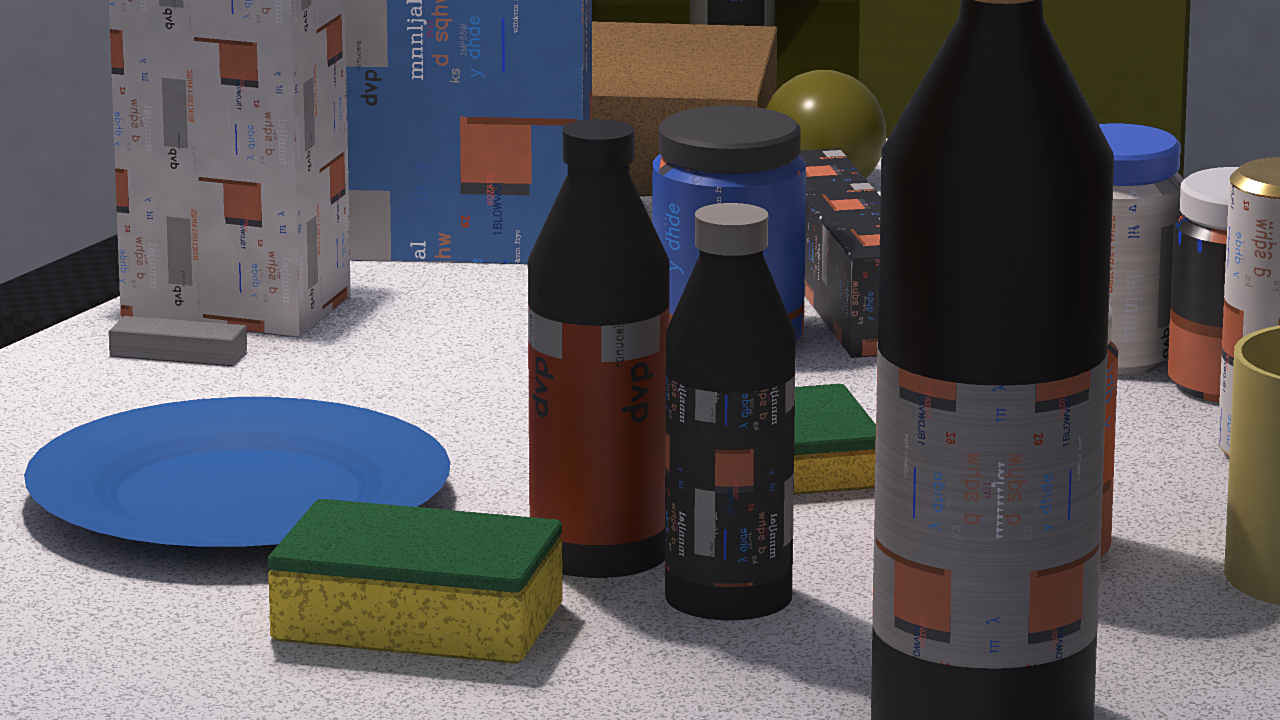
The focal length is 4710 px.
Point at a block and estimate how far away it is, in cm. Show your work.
Position in the image: (178, 340)
Opposite edges: (109, 335), (246, 346)
Size in pixels = sqrt((246 - 109)**2 + (346 - 335)**2) = 137 px
True size ~ 6.7 cm
Depth = focal length * true size / size in pixels = 4710 * 6.7 / 137 = 230.3 cm
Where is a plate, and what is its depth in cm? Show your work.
Position in the image: (230, 468)
Opposite edges: (25, 472), (448, 472)
Size in pixels = 448 - 25 = 423 px
True size ~ 18.6 cm
Depth = focal length * true size / size in pixels = 4710 * 18.6 / 423 = 207.1 cm
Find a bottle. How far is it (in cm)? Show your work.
Position in the image: (729, 427)
Opposite edges: (727, 619), (732, 203)
Size in pixels = sqrt((732 - 727)**2 + (619 - 203)**2) = 416 px
True size ~ 17.4 cm
Depth = focal length * true size / size in pixels = 4710 * 17.4 / 416 = 197.0 cm
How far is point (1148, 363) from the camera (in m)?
2.236
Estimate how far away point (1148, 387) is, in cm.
222.5
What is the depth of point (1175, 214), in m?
2.222
